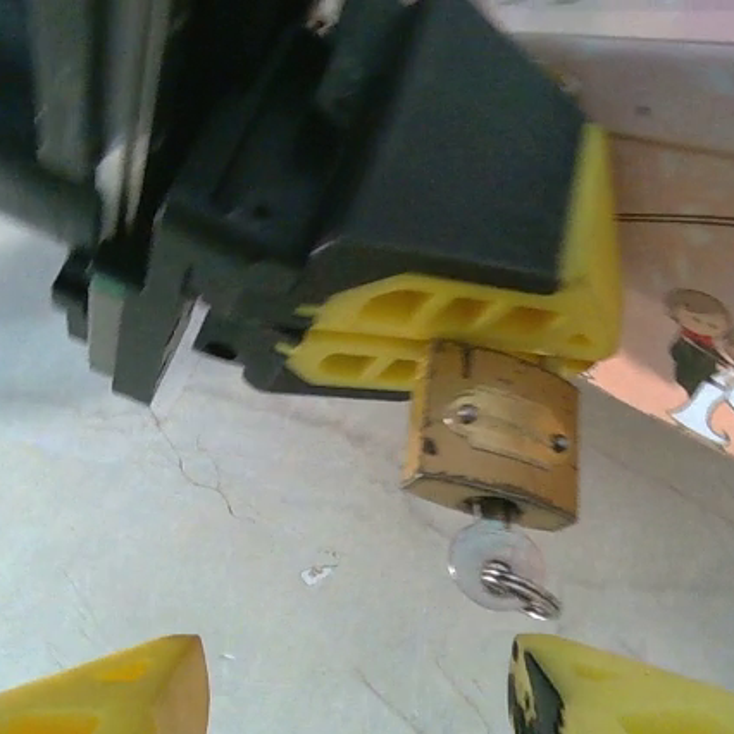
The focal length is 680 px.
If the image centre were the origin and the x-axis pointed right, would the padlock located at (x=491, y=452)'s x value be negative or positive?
positive
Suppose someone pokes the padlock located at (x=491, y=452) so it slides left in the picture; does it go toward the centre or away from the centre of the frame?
toward the centre
